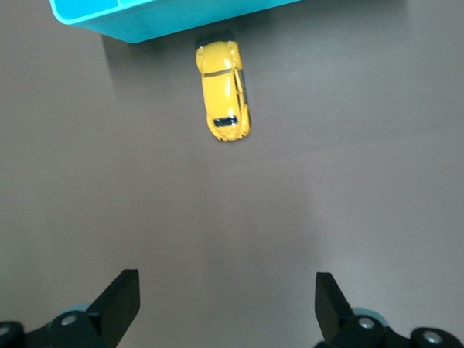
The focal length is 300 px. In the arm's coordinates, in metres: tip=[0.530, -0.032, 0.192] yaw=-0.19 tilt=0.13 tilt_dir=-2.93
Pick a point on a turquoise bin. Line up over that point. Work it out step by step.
Turquoise bin: pixel (131, 14)
Spot straight below the gripper: (258, 203)
Error right in the image ≈ -0.102 m
Error up in the image ≈ 0.191 m
Image right, in the arm's axes = (cos(yaw), sin(yaw)) = (cos(-0.19), sin(-0.19)) = (0.982, -0.189)
Image up, in the arm's axes = (-sin(yaw), cos(yaw)) = (0.189, 0.982)
Move = error right × image right + error up × image up = -0.102 × (0.982, -0.189) + 0.191 × (0.189, 0.982) = (-0.064, 0.207) m
Goal = tip + move = (0.530, -0.032) + (-0.064, 0.207) = (0.466, 0.175) m
Length of the move = √((-0.064)² + 0.207²) = 0.217 m
Already lined up (within 0.02 m)? 0.217 ≥ 0.02, so no
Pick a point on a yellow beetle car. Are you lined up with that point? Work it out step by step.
Yellow beetle car: pixel (219, 63)
Spot straight below the gripper: (258, 203)
Error right in the image ≈ -0.038 m
Error up in the image ≈ 0.160 m
Image right, in the arm's axes = (cos(yaw), sin(yaw)) = (cos(-0.19), sin(-0.19)) = (0.982, -0.189)
Image up, in the arm's axes = (-sin(yaw), cos(yaw)) = (0.189, 0.982)
Move = error right × image right + error up × image up = -0.038 × (0.982, -0.189) + 0.160 × (0.189, 0.982) = (-0.007, 0.164) m
Goal = tip + move = (0.530, -0.032) + (-0.007, 0.164) = (0.523, 0.132) m
Length of the move = √((-0.007)² + 0.164²) = 0.164 m
Lined up (within 0.02 m)? 0.164 ≥ 0.02, so no
